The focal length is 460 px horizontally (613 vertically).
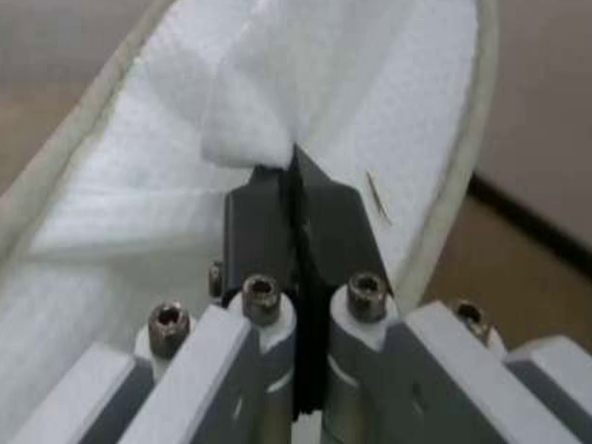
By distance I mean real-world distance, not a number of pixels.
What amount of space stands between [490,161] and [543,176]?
12.4cm

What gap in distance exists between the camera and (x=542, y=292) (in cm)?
96.5

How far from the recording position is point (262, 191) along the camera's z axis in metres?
0.123

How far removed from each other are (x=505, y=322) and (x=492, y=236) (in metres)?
0.261

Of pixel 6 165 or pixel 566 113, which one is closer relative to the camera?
pixel 6 165

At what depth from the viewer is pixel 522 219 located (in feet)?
3.838

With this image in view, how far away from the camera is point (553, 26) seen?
1102mm

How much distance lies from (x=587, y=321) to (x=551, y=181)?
31.3 cm

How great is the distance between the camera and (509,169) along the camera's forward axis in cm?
121.2

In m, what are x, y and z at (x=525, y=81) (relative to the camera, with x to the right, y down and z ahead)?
(0.553, -0.259, 1.159)

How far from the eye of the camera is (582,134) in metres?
1.098

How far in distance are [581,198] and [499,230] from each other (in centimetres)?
19.2

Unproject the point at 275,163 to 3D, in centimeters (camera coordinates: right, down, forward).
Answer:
(-0.7, -1.3, 13.3)

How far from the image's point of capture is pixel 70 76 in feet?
3.595

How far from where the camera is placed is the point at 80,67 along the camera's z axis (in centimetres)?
115.0

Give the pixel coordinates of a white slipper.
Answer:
(317, 54)
